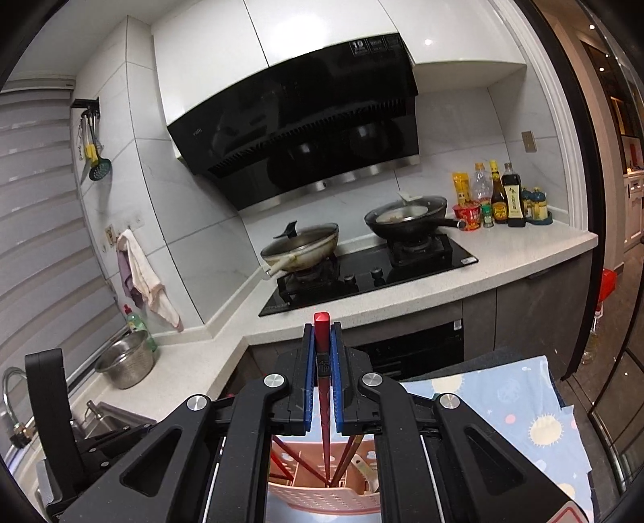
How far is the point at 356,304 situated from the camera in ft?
2.369

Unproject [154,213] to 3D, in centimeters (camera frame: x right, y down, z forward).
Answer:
(-54.6, -18.2, 65.6)

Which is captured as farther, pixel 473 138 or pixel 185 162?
pixel 473 138

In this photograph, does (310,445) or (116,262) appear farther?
(116,262)

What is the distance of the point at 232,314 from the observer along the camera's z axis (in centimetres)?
94.1

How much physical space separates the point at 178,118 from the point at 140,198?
0.333 m

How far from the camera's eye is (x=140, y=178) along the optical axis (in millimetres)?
617

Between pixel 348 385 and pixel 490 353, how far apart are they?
20.14 inches

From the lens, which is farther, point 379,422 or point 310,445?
point 310,445

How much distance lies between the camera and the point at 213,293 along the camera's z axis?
2.904 feet

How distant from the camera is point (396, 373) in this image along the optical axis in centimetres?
76.1

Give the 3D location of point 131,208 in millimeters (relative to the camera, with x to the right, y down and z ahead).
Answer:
(-671, -215, 658)

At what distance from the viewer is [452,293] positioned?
24.42 inches

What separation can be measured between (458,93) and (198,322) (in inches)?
60.48

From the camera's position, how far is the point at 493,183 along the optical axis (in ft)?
2.840

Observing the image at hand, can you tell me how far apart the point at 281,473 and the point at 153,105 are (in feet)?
3.892

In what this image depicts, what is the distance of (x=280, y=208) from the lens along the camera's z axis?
1205 mm

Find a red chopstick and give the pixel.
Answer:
(322, 386)
